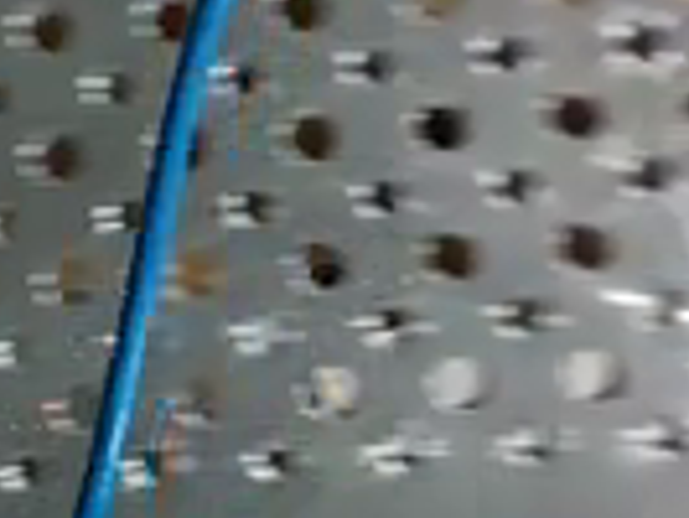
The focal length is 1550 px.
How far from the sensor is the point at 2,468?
0.243m

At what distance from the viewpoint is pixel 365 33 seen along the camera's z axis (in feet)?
0.813

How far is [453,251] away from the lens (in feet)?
0.814

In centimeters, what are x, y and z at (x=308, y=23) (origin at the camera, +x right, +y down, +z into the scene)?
(-0.6, -3.6, 24.9)

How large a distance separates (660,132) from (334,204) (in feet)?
0.164

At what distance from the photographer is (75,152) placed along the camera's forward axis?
9.63 inches

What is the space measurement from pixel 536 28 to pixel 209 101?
50 mm

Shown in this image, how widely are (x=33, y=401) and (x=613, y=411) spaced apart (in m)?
0.090

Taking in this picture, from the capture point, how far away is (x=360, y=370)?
9.72 inches

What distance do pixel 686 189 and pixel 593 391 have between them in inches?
1.32

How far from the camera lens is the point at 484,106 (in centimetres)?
24.9

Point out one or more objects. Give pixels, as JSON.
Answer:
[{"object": "blue cable", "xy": [163, 178]}]

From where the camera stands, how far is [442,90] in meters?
0.248

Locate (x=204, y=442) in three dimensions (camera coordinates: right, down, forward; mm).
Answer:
(-22, 29, 245)

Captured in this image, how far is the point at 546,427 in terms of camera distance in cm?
24.8
